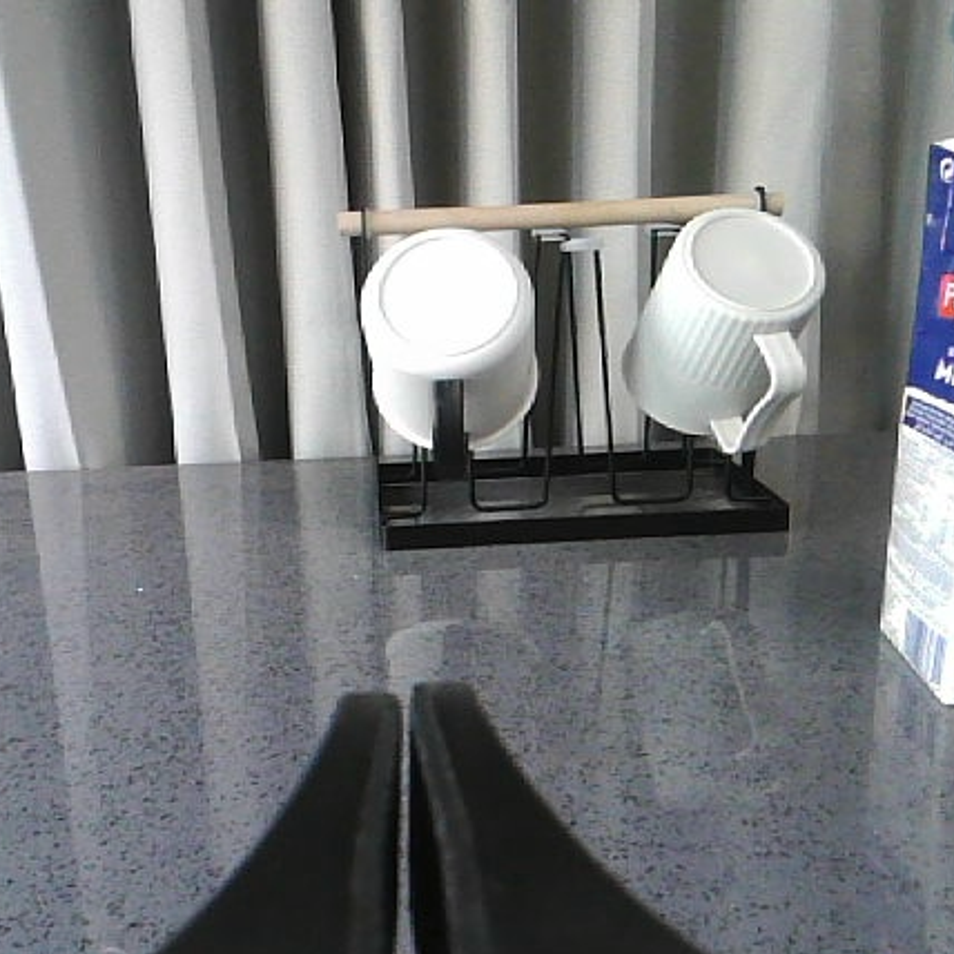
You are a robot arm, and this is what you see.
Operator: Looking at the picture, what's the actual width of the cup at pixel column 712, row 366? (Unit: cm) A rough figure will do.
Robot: 8cm
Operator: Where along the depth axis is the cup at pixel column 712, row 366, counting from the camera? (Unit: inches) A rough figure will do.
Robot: 22in
